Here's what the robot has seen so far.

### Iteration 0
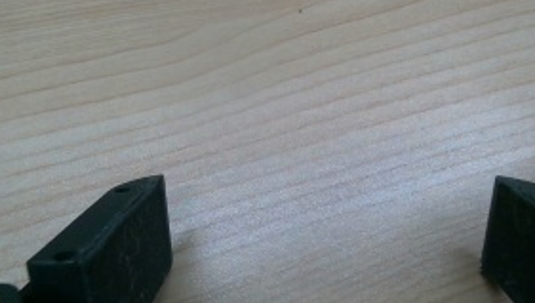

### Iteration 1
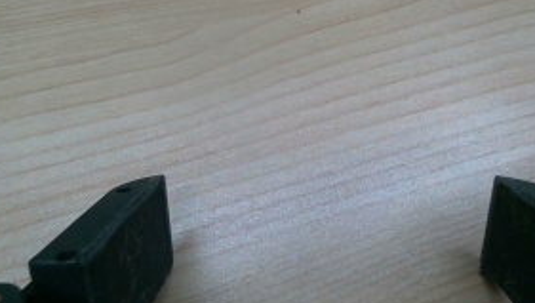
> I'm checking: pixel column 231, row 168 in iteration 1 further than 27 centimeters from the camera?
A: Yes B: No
B
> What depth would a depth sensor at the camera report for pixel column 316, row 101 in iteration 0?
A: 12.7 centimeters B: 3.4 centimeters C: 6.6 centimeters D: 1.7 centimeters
A
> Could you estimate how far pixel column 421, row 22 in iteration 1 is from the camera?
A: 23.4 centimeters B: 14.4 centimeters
B
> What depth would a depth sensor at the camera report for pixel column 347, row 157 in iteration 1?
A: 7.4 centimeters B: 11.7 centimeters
B
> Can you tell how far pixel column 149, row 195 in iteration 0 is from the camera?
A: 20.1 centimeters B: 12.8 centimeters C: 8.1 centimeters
C
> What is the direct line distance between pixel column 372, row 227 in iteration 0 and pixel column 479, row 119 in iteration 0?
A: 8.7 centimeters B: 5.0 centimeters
B
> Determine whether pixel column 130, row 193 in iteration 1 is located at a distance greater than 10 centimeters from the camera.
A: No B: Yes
A
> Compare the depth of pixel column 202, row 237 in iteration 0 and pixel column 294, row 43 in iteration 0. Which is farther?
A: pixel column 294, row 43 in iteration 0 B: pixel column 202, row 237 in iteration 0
A
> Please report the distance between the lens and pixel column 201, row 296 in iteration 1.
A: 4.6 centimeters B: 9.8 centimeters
B
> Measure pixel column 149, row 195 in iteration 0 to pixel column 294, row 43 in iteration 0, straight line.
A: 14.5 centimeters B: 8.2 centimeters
B
